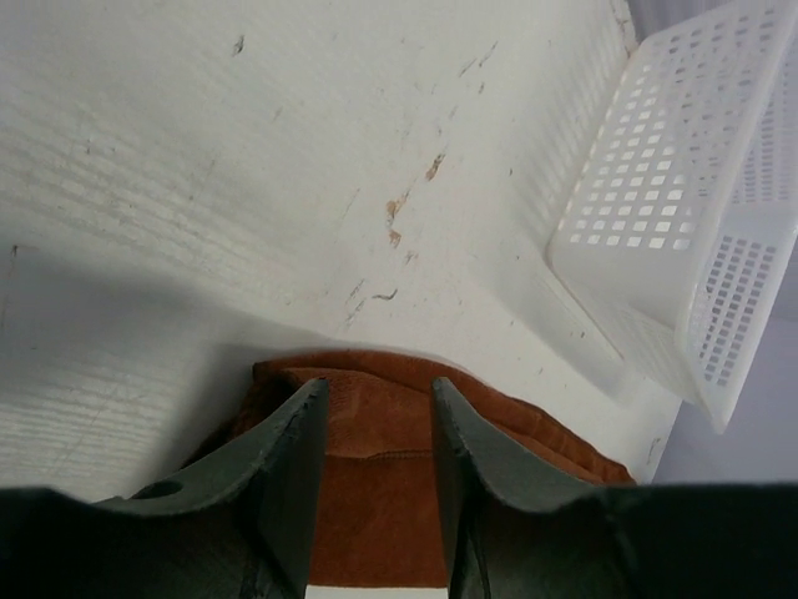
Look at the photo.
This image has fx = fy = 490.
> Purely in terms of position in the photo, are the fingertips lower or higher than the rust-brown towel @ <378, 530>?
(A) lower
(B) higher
B
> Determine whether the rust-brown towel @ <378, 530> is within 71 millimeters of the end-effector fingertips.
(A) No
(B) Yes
A
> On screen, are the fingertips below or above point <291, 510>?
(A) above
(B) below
A
